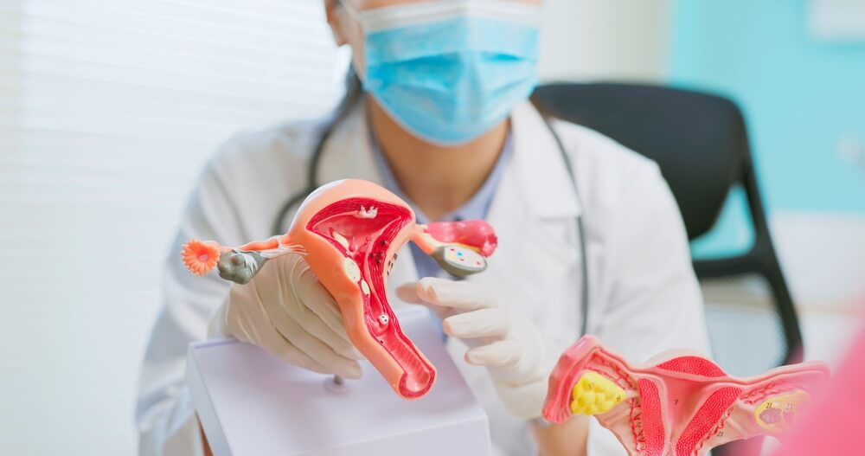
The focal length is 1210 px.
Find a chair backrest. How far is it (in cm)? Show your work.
Position in the image: (664, 136)
Edges: (543, 86), (740, 177)
Size in the image = √((740 − 543)² + (177 − 86)²) = 217 px
True size ≈ 23.7 cm
Distance = focal length × true size ÷ size in the image = 1210 × 23.7 ÷ 217 = 132.2 cm
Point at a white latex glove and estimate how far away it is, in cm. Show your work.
Position in the image: (492, 340)
Edges: (425, 278), (546, 392)
Size in the image = √((546 − 425)² + (392 − 278)²) = 166 px
True size ≈ 11.1 cm
Distance = focal length × true size ÷ size in the image = 1210 × 11.1 ÷ 166 = 80.9 cm
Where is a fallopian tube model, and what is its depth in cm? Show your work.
Position in the image: (359, 266)
Edges: (188, 242), (483, 268)
Size in the image = √((483 − 188)² + (268 − 242)²) = 296 px
True size ≈ 17.2 cm
Distance = focal length × true size ÷ size in the image = 1210 × 17.2 ÷ 296 = 70.3 cm
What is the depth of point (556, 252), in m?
1.059
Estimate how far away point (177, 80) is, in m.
1.251
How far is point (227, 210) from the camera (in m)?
1.086
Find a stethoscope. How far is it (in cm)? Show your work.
Position in the image: (566, 160)
Edges: (306, 170), (584, 235)
Size in the image = √((584 − 306)² + (235 − 170)²) = 285 px
True size ≈ 25.4 cm
Distance = focal length × true size ÷ size in the image = 1210 × 25.4 ÷ 285 = 107.8 cm
